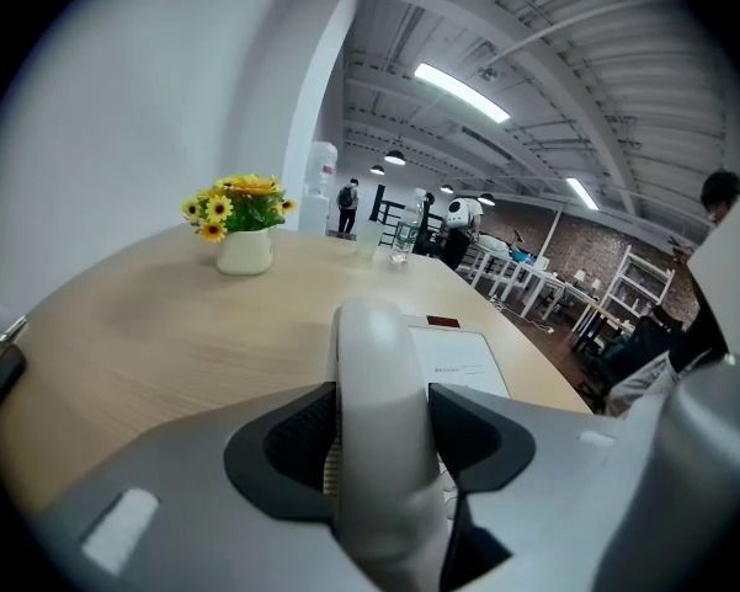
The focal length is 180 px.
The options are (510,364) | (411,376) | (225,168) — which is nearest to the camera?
(411,376)

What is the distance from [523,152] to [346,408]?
4.83m

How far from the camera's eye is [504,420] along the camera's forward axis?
4.7cm

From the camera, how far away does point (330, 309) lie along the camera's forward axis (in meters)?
0.28

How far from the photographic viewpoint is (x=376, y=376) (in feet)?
0.31

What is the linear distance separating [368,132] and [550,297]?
6.18m

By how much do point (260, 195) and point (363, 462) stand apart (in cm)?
35.3

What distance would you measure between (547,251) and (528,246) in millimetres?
560

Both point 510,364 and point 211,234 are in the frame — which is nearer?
point 211,234

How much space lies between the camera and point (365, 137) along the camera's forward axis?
4.57 meters

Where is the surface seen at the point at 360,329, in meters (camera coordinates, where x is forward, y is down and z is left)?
(0.112, 0.020, 0.006)

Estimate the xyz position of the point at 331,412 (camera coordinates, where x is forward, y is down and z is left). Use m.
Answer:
(0.082, 0.058, 0.019)

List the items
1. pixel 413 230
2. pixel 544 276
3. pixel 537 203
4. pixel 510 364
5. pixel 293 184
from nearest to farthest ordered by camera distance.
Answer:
pixel 510 364, pixel 413 230, pixel 293 184, pixel 544 276, pixel 537 203

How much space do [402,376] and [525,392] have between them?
25.0cm

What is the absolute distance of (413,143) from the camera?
413.0cm

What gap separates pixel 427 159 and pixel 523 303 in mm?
4807

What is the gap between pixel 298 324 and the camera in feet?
0.77

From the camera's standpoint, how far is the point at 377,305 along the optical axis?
0.12 m

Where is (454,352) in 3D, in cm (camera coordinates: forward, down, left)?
(15.4, 5.1, -7.6)

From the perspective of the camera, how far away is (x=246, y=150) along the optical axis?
685 millimetres

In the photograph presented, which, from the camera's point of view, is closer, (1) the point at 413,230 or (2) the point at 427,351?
(2) the point at 427,351

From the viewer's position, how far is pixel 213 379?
13.7 centimetres

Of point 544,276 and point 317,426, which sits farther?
point 544,276
